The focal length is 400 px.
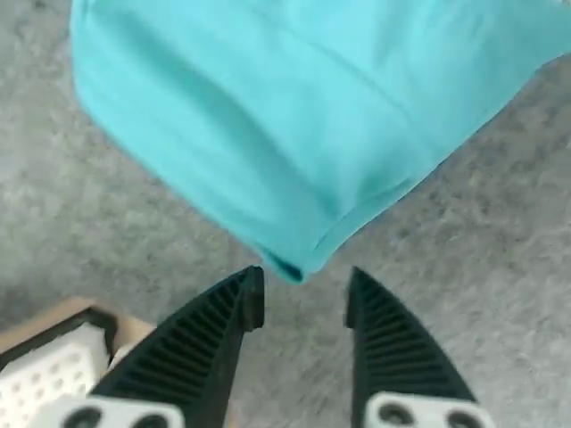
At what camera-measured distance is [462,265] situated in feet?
0.637

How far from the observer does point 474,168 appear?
0.582 ft

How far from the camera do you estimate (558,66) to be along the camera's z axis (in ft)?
0.541

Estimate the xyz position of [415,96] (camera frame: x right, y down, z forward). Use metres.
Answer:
(0.046, -0.045, 0.154)

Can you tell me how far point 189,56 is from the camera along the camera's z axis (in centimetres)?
15.3

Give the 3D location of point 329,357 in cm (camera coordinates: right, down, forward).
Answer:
(1.8, 7.4, 20.8)

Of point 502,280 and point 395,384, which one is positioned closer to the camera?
point 395,384

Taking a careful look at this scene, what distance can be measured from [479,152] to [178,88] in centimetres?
12.8

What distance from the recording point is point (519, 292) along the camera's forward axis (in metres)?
0.202

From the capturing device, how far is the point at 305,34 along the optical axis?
0.148 m

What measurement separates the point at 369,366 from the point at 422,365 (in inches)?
0.46

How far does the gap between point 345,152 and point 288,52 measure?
1.70 inches

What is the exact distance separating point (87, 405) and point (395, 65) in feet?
0.461

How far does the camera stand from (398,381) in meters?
0.084

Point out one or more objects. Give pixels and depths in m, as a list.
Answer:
- teal shirt (295, 117): 0.157 m

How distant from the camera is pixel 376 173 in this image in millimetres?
162

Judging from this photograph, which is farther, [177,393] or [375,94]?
[375,94]

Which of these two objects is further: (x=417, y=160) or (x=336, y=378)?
(x=336, y=378)
